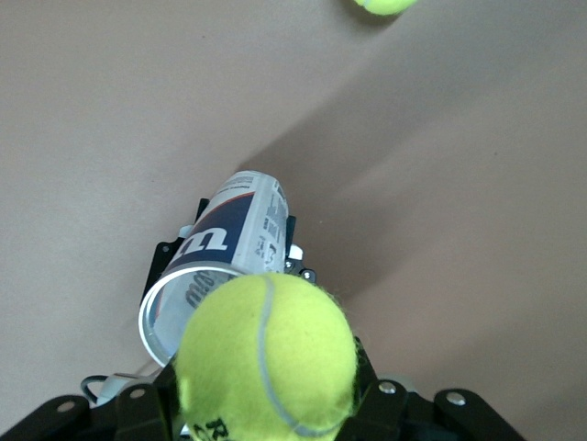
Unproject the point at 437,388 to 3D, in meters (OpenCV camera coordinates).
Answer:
(0.196, 0.230, 0.487)

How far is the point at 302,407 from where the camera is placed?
100 mm

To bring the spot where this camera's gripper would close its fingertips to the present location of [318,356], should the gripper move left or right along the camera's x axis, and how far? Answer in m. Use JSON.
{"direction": "right", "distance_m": 0.018}

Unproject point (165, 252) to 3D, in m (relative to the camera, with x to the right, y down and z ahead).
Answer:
(-0.107, 0.025, 0.292)

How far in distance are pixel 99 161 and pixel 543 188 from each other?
1.507 ft

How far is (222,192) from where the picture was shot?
289 mm

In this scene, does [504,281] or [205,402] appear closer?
[205,402]

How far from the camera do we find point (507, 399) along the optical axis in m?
0.495

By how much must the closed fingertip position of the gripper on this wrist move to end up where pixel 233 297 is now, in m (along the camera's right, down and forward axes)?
(-0.010, -0.034, -0.043)

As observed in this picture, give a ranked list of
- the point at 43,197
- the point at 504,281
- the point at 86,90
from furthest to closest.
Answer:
1. the point at 504,281
2. the point at 43,197
3. the point at 86,90

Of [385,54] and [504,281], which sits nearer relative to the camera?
[385,54]

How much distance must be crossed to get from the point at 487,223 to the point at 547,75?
0.502 feet

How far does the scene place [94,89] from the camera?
325 mm

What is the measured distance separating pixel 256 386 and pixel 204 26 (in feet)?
1.011

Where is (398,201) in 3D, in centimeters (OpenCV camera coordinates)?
(10.9, -2.1, 37.7)

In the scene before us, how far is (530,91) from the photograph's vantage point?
1.096ft

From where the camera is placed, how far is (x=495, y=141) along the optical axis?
0.353 m

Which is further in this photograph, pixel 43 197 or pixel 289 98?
pixel 43 197

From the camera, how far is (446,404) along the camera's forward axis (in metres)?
0.102

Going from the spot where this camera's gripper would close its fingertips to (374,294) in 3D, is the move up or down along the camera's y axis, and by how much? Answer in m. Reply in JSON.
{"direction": "down", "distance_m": 0.027}

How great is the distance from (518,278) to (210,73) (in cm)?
41.0

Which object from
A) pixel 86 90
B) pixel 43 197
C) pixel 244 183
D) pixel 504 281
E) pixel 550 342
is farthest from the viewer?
pixel 550 342

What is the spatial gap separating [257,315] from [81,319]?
408 mm

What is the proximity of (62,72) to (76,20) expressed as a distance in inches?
1.82

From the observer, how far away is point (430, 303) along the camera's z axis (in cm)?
43.1

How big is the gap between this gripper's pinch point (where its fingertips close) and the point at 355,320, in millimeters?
292

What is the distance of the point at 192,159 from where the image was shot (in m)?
0.354
